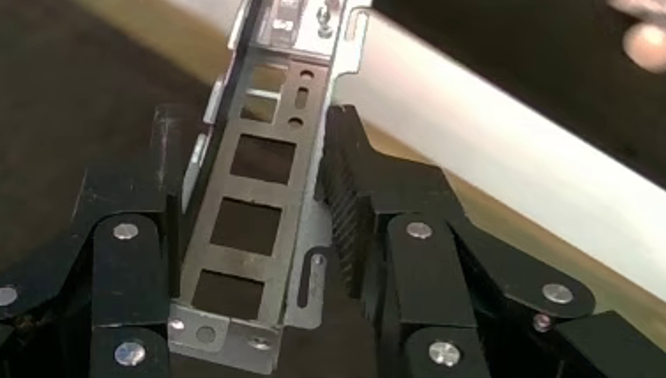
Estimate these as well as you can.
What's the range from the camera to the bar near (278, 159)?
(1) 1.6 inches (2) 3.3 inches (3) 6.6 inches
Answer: (3)
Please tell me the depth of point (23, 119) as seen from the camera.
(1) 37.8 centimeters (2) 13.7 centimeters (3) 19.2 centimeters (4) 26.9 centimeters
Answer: (1)
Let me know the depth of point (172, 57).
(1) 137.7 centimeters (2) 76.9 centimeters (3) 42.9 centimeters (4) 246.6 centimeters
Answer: (3)
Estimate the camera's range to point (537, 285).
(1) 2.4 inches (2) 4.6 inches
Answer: (2)
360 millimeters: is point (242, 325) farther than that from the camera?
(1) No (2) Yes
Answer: (1)
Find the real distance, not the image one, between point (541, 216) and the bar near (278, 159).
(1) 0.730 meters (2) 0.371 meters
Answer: (2)
